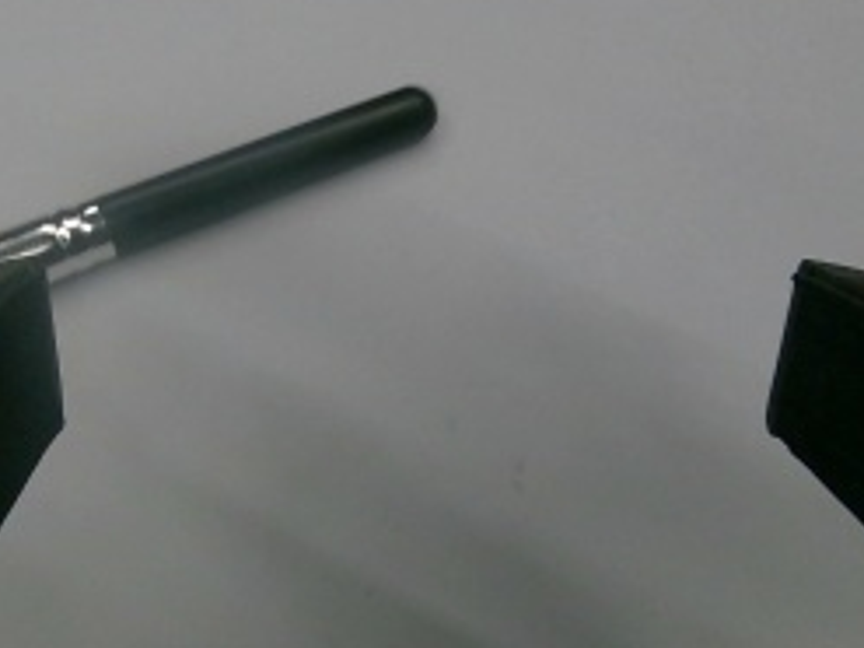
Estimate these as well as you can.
Give an estimate of the overall length of the black handle. In mm, please. No need to be exact.
70

the black handle how wide
In mm, please. No need to be exact.
11

depth of the black handle
In mm, please. No need to be exact.
148

